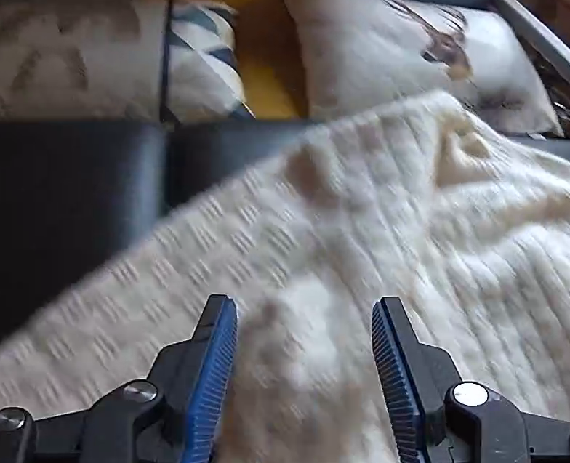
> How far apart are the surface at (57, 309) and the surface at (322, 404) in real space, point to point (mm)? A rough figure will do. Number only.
157
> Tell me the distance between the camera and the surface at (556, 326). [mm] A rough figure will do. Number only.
276
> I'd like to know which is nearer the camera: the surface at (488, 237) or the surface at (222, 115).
surface at (488, 237)
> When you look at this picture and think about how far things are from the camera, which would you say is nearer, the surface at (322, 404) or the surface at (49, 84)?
surface at (322, 404)
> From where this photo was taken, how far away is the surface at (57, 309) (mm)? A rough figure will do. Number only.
236
